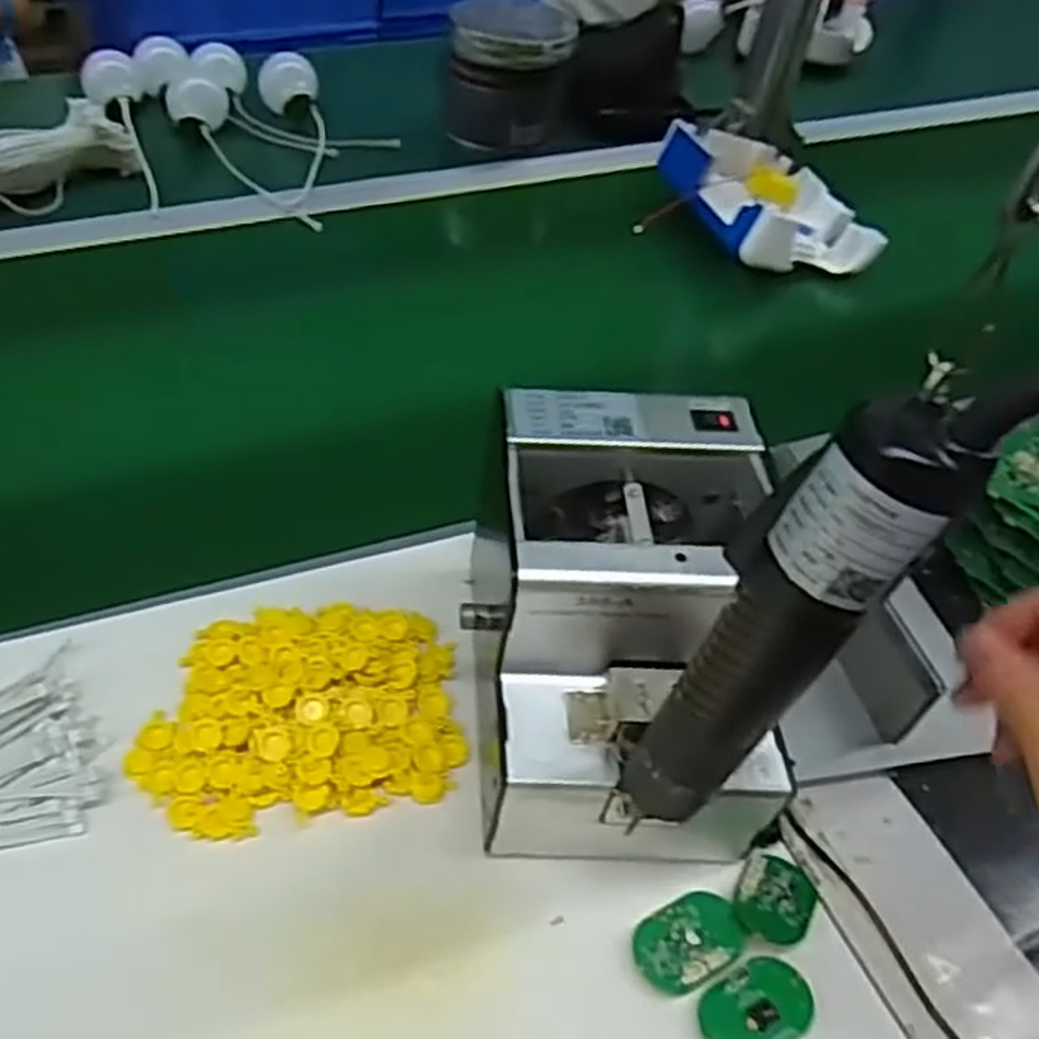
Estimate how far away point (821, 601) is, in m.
0.296
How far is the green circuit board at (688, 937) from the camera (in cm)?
41.8
